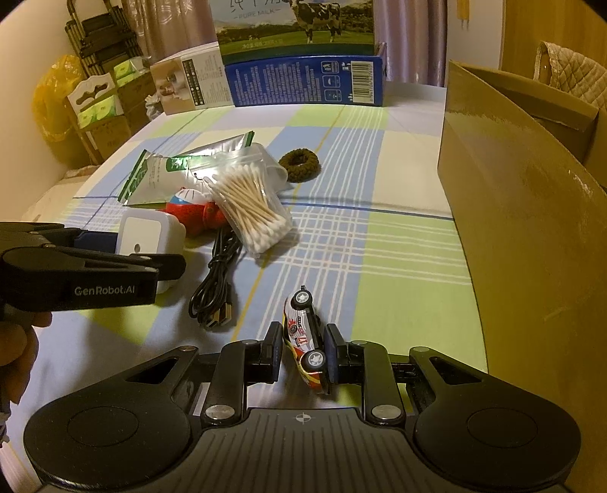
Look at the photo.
Operator: How far from the camera would you say the brown cardboard box at pixel (531, 212) is, in centimeters? Answer in a sentence.
Robot: Along the camera's viewing axis, the brown cardboard box at pixel (531, 212) is 10.0 cm out.
Operator: How far from the camera would you say pixel (75, 234) is, in centimeters? Answer in a sentence.
Robot: Along the camera's viewing axis, pixel (75, 234) is 16.9 cm out.
Operator: How far from the camera would you say pixel (420, 380) is, in centimeters? Answer in a sentence.
Robot: Along the camera's viewing axis, pixel (420, 380) is 7.4 cm out.
Operator: How far from the camera would you say pixel (429, 106) is, in centimeters? Answer in a sentence.
Robot: Along the camera's viewing axis, pixel (429, 106) is 40.9 cm out.
Operator: How far from the camera would you say pixel (317, 203) is, in centimeters? Answer in a sentence.
Robot: Along the camera's viewing axis, pixel (317, 203) is 26.6 cm out.
